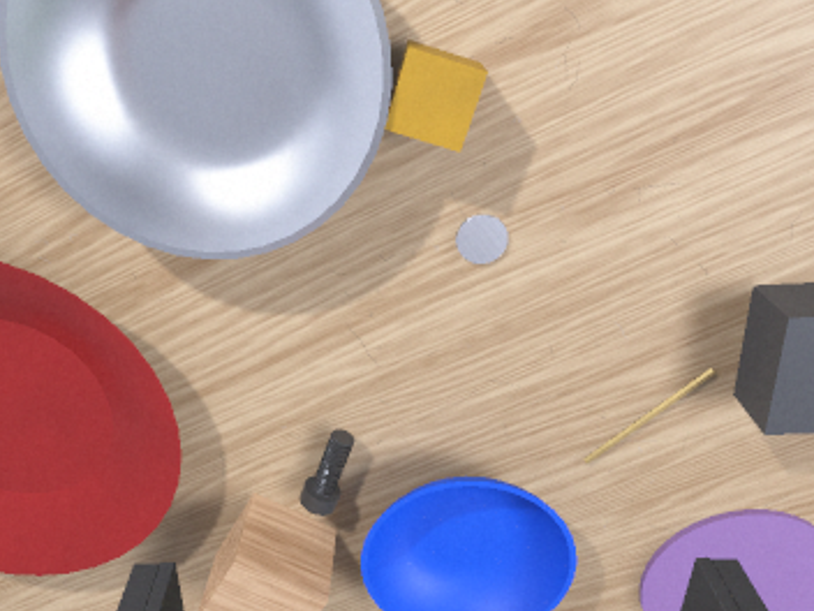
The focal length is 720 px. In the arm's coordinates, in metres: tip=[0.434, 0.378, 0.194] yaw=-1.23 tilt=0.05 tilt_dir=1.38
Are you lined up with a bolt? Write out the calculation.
Bolt: at (327, 475)
Going straight down, the gripper lands at: (414, 198)
Gap right in the picture ≈ -0.039 m
Gap up in the picture ≈ -0.131 m
Picture right, in the arm's axes = (cos(yaw), sin(yaw)) = (cos(-1.23), sin(-1.23)) = (0.334, -0.942)
Picture up, in the arm's axes = (-sin(yaw), cos(yaw)) = (0.942, 0.334)
Move = gap right · picture right + gap up · picture up = -0.039 · (0.334, -0.942) + (-0.131) · (0.942, 0.334) = (-0.136, -0.007) m
Target = tip + move = (0.434, 0.378) + (-0.136, -0.007) = (0.298, 0.371) m
Distance to move = √((-0.136)² + (-0.007)²) = 0.136 m
Lined up (within 0.02 m)? 0.136 ≥ 0.02, so no
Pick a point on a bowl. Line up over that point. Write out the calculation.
Bowl: at (195, 61)
Going straight down, the gripper lands at: (414, 198)
Gap right in the picture ≈ -0.084 m
Gap up in the picture ≈ 0.053 m
Picture right, in the arm's axes = (cos(yaw), sin(yaw)) = (cos(-1.23), sin(-1.23)) = (0.334, -0.942)
Picture up, in the arm's axes = (-sin(yaw), cos(yaw)) = (0.942, 0.334)
Move = gap right · picture right + gap up · picture up = -0.084 · (0.334, -0.942) + 0.053 · (0.942, 0.334) = (0.022, 0.097) m
Target = tip + move = (0.434, 0.378) + (0.022, 0.097) = (0.456, 0.475) m
Distance to move = √(0.022² + 0.097²) = 0.099 m
Lined up before the move (within 0.02 m)? 0.099 ≥ 0.02, so no
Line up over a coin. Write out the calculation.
Coin: at (482, 239)
Going straight down, the gripper lands at: (414, 198)
Gap right in the picture ≈ 0.028 m
Gap up in the picture ≈ -0.016 m
Picture right, in the arm's axes = (cos(yaw), sin(yaw)) = (cos(-1.23), sin(-1.23)) = (0.334, -0.942)
Picture up, in the arm's axes = (-sin(yaw), cos(yaw)) = (0.942, 0.334)
Move = gap right · picture right + gap up · picture up = 0.028 · (0.334, -0.942) + (-0.016) · (0.942, 0.334) = (-0.006, -0.032) m
Target = tip + move = (0.434, 0.378) + (-0.006, -0.032) = (0.428, 0.346) m
Distance to move = √((-0.006)² + (-0.032)²) = 0.033 m
Lined up before the move (within 0.02 m)? 0.033 ≥ 0.02, so no
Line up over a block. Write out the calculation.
Block: at (435, 96)
Going straight down, the gripper lands at: (414, 198)
Gap right in the picture ≈ 0.005 m
Gap up in the picture ≈ 0.045 m
Picture right, in the arm's axes = (cos(yaw), sin(yaw)) = (cos(-1.23), sin(-1.23)) = (0.334, -0.942)
Picture up, in the arm's axes = (-sin(yaw), cos(yaw)) = (0.942, 0.334)
Move = gap right · picture right + gap up · picture up = 0.005 · (0.334, -0.942) + 0.045 · (0.942, 0.334) = (0.044, 0.010) m
Target = tip + move = (0.434, 0.378) + (0.044, 0.010) = (0.478, 0.388) m
Distance to move = √(0.044² + 0.010²) = 0.045 m
Lined up before the move (within 0.02 m)? 0.045 ≥ 0.02, so no
